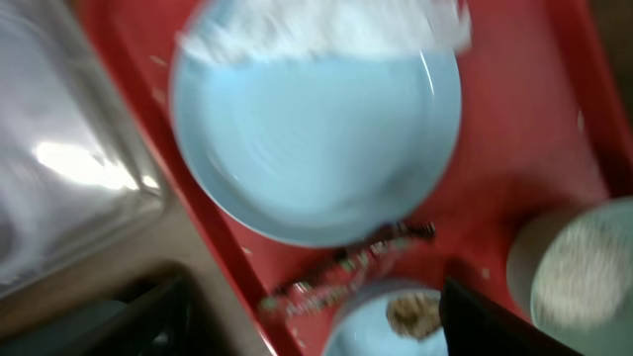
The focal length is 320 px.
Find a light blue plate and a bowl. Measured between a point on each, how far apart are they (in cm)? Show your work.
Light blue plate: at (317, 139), depth: about 22.8 cm
Bowl: at (363, 336), depth: about 25.0 cm
Difference in the image plane: about 15.5 cm
Depth difference = 25.0 - 22.8 = 2.2 cm
Distance = sqrt(difference in the image plane^2 + depth difference^2) = sqrt(15.5^2 + 2.2^2) = 15.7 cm
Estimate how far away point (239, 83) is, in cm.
21.9
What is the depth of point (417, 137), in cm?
22.2
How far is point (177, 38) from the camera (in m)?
0.216
